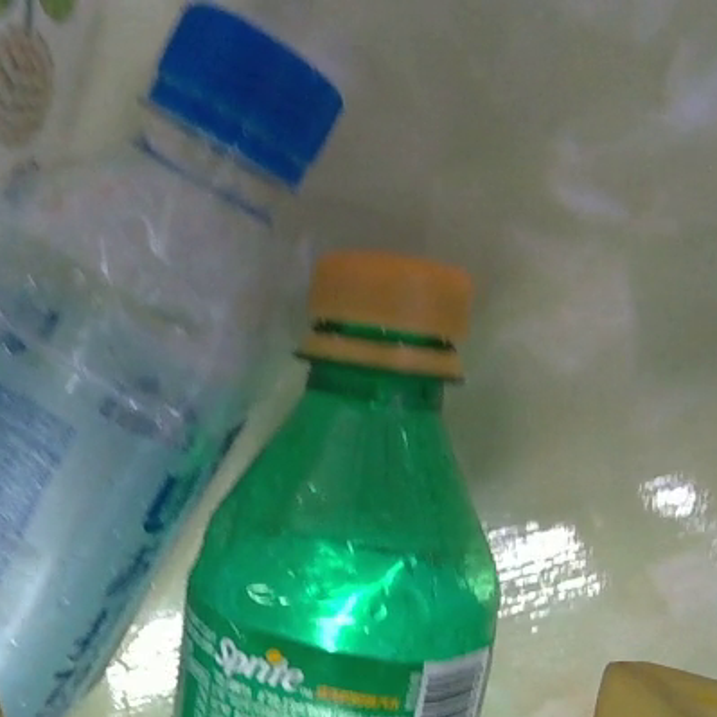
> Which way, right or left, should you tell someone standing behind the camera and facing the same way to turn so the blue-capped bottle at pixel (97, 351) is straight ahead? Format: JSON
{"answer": "left"}
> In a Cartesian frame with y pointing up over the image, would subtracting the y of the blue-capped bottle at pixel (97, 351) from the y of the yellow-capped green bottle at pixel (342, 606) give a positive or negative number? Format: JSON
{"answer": "negative"}
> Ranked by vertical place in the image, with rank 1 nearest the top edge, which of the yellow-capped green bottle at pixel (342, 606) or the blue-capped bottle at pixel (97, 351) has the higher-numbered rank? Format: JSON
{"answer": "the yellow-capped green bottle"}
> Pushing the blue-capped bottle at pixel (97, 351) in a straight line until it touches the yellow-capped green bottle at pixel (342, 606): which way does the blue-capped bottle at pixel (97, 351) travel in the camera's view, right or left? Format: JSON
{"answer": "right"}
